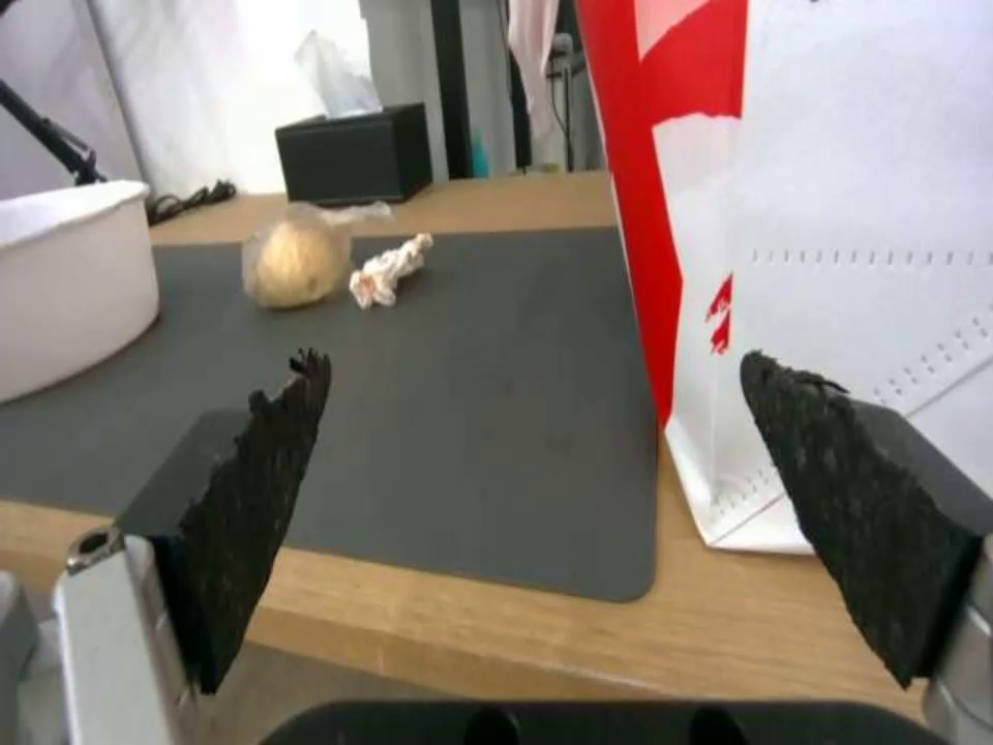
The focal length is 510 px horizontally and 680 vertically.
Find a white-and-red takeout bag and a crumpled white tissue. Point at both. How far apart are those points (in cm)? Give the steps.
White-and-red takeout bag: at (829, 207), depth: about 16.1 cm
Crumpled white tissue: at (391, 269), depth: about 44.0 cm
Gap across the image: about 20.2 cm
Depth gap = 44.0 - 16.1 = 27.9 cm
Total distance = sqrt(gap across the image^2 + depth gap^2) = sqrt(20.2^2 + 27.9^2) = 34.4 cm
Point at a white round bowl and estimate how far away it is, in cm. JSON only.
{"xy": [62, 280], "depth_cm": 37.7}
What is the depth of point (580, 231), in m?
0.526
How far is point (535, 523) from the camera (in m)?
0.236
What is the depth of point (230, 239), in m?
0.674
